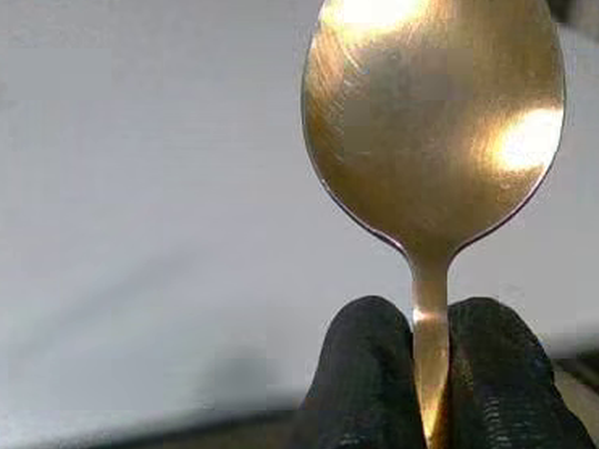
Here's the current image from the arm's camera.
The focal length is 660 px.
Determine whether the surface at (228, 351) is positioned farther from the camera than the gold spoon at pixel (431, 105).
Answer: yes
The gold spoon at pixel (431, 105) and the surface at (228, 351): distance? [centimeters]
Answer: 20.5
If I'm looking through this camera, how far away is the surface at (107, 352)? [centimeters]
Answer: 29.5
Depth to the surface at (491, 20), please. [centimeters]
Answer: 11.2
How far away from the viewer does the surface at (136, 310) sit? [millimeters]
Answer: 317
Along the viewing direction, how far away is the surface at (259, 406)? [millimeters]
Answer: 275
